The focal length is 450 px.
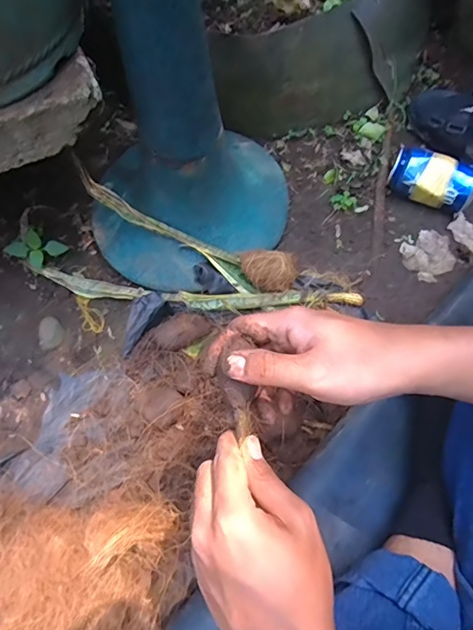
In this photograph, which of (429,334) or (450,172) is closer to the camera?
(429,334)

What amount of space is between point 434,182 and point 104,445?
552 millimetres

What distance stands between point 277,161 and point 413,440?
0.44m

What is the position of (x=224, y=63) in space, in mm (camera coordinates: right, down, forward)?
(-16, -338, 609)

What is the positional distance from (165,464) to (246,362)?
0.908 ft

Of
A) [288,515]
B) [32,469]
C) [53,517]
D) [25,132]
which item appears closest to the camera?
[288,515]

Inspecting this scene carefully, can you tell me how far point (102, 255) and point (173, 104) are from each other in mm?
271

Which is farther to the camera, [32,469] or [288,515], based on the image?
[32,469]

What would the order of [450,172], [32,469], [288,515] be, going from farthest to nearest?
[450,172] > [32,469] > [288,515]

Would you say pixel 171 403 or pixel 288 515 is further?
pixel 171 403

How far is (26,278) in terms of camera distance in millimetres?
641

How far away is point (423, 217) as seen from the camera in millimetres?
662

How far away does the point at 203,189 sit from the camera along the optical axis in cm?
55.2

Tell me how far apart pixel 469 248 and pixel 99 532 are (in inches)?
22.95

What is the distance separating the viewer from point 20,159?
415 millimetres

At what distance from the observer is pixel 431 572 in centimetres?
39.7

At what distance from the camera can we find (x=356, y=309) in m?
0.60

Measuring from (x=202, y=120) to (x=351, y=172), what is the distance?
11.54 inches

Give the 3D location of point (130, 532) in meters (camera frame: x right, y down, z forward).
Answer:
(-0.098, 0.201, 0.419)

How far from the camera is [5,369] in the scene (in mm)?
600

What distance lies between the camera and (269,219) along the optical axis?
0.64m

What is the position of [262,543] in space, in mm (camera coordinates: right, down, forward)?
(15, 129, 257)

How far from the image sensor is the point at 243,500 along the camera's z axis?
270 millimetres
